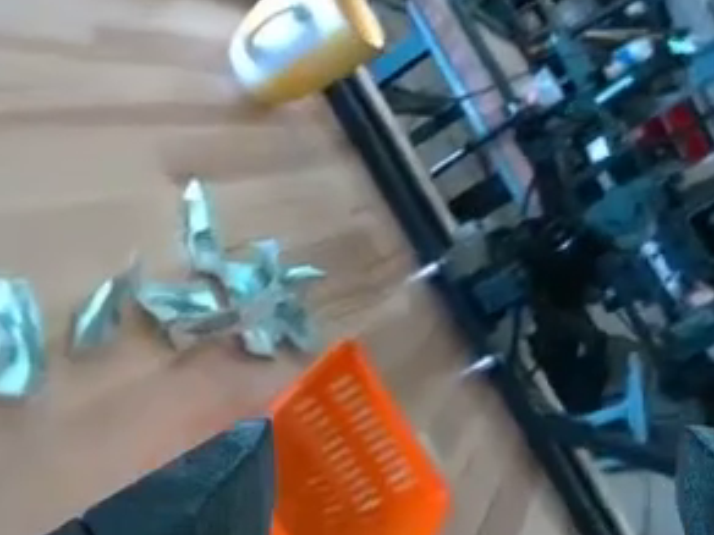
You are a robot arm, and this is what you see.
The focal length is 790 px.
### Point <289, 52> is how far from the camera? Give it in m. Number only.
0.622

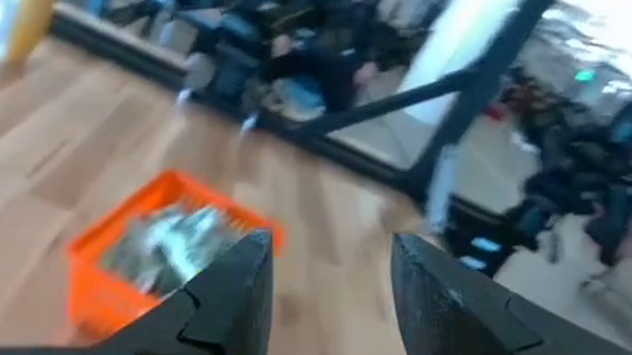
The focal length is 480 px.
### Point <310, 299> is how far from the camera? Give it in m. Number only.
0.437

